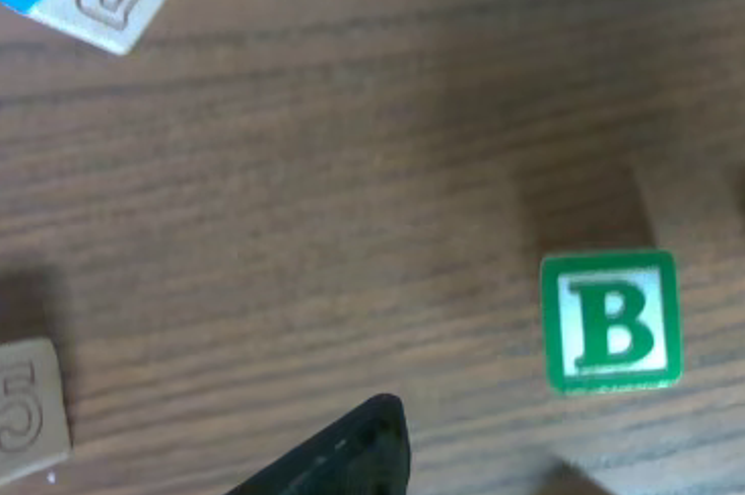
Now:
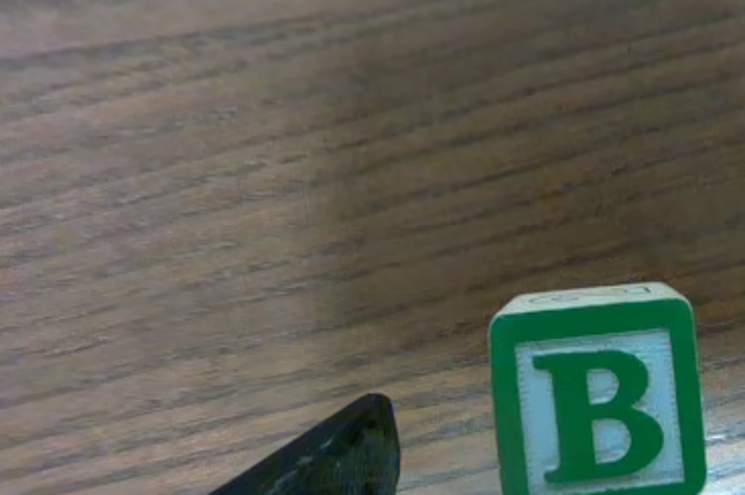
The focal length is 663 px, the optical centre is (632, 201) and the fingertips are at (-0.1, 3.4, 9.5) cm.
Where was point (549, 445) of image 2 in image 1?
[578, 342]
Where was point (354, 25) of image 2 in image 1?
[440, 60]
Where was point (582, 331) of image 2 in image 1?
[603, 268]
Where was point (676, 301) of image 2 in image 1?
[666, 253]
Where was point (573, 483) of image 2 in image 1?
[593, 366]
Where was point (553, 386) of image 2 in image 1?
[581, 303]
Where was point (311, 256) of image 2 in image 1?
[403, 225]
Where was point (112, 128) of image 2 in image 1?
[267, 131]
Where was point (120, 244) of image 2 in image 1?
[269, 212]
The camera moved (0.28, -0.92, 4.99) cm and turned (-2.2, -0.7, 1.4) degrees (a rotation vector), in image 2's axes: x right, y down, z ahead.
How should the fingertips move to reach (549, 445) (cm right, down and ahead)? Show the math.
Match in image 1: (578, 342)
Lens distortion: small
Without the rotation = (578, 342) rotated by (2.2, 0.7, -1.4) degrees = (590, 317)
Shift in y = 317 − 445 = -128 px
Pixels from centre = 317 − 201 = 116 px
Depth = (focal length × move down − pixels from centre × move ahead) / shift = (663 × (-0.92) − 116 × 4.99) / (-128) = (-609.96 − 578.84) / (-128) = -1188.8 / (-128) = 9.3 cm
Right of the camera = (x − centre x) × depth / focal length = (549 − 632) × 9.3 / 663 = -1.2 cm
Down from the camera = (y − centre y) × depth / focal length = (445 − 201) × 9.3 / 663 = 3.4 cm
Offset = (right, down, depth) − fingertips = (-1.2, 3.4, 9.3) − (-0.1, 3.4, 9.5) = (-1.1, 0.0, -0.2) cm
Between the fingers? yes
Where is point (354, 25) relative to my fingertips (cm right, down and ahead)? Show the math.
Match in image 1: (440, 60)
Lens distortion: small
Without the rotation = (440, 60) rotated by (2.2, 0.7, -1.4) degrees = (443, 38)
Shift in x = 443 − 354 = 89 px
Pixels from centre = 443 − 632 = -189 px
Depth = (focal length × move right − pixels from centre × move ahead) / shift = (663 × 0.28 − (-189) × 4.99) / 89 = (185.64 − (-943.11)) / 89 = 1128.75 / 89 = 12.7 cm
Right of the camera = (x − centre x) × depth / focal length = (354 − 632) × 12.7 / 663 = -5.3 cm
Down from the camera = (y − centre y) × depth / focal length = (25 − 201) × 12.7 / 663 = -3.4 cm
Offset = (right, down, depth) − fingertips = (-5.3, -3.4, 12.7) − (-0.1, 3.4, 9.5) = (-5.2, -6.8, 3.2) cm
Between the fingers? no
